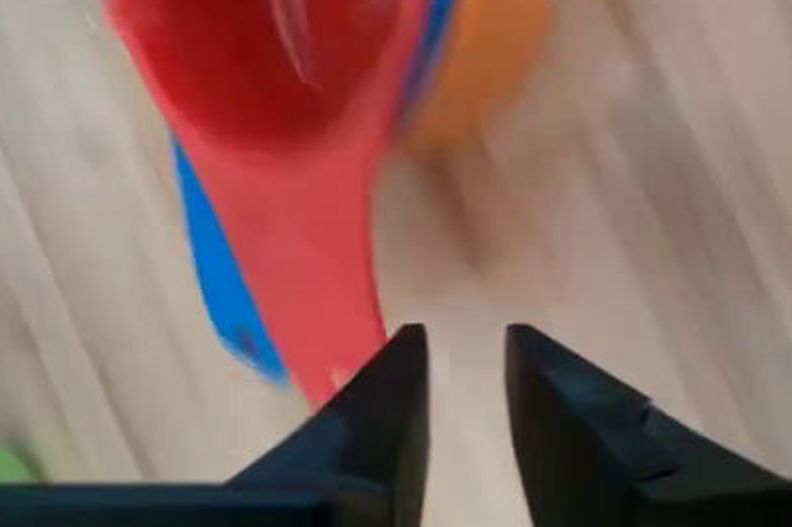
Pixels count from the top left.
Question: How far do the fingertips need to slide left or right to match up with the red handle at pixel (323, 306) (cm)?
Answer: 2.8 cm to the left

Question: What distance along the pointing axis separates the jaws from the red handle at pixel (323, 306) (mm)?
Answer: approximately 22 mm

